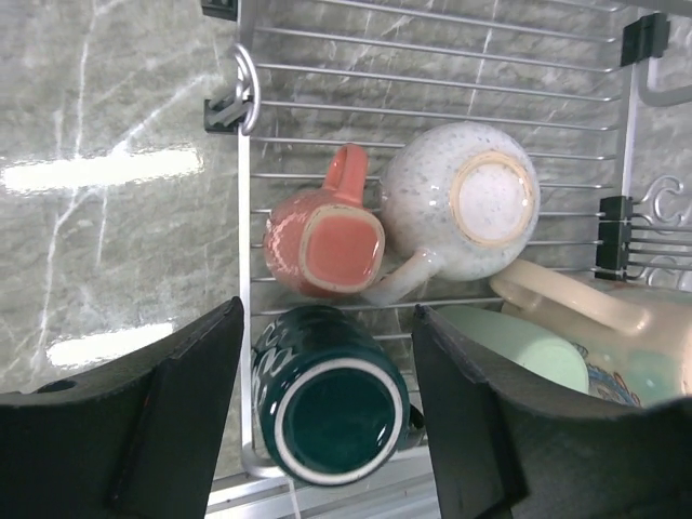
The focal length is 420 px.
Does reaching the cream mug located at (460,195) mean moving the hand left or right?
Confirmed: right.
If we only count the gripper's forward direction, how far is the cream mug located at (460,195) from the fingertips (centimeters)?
9.2 centimeters along the approach axis.
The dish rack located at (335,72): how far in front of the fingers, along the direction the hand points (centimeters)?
24.1 centimeters forward.
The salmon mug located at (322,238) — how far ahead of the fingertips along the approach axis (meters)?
The salmon mug located at (322,238) is 0.060 meters ahead.
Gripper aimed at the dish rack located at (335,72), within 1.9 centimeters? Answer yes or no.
No.
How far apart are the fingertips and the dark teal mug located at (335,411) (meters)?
The fingertips are 0.093 meters from the dark teal mug located at (335,411).
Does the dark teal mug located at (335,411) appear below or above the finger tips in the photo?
The dark teal mug located at (335,411) appears below the finger tips in the photo.
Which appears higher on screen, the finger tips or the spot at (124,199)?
In the image, the spot at (124,199) appears higher than the finger tips.
